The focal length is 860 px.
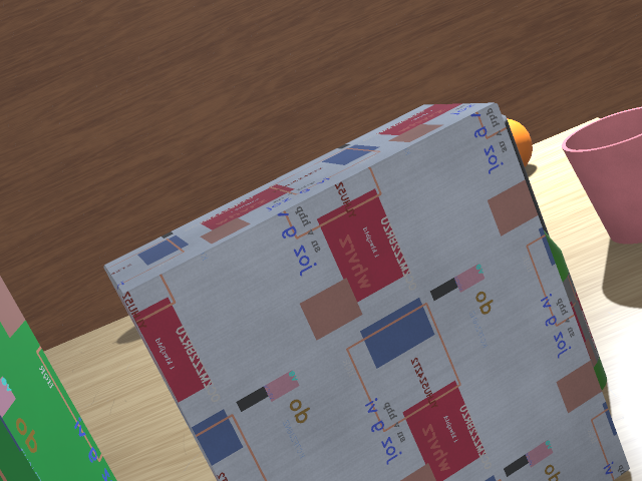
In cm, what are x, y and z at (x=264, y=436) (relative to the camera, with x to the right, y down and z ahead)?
(-2.2, 7.5, 32.7)

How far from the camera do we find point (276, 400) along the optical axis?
1.073 ft

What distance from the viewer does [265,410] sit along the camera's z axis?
32.6cm

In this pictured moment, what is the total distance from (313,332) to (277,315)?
16mm

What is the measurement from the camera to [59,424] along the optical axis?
428 mm

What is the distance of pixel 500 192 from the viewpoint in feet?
1.142

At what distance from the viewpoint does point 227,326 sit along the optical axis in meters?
0.317

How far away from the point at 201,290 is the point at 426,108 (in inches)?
5.63

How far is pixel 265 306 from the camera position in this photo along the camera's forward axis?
1.052 feet

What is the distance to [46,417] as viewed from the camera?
0.418 m

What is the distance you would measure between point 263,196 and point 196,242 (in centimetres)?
4.0

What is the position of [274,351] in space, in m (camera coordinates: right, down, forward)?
(-0.018, 0.042, 0.324)

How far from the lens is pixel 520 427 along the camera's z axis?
0.367m

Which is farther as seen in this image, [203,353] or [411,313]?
[411,313]

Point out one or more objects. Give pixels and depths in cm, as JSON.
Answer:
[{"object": "cup", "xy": [631, 172], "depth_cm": 58.0}, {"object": "box", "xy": [377, 319], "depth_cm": 33.7}]

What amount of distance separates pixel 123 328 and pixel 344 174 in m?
0.663
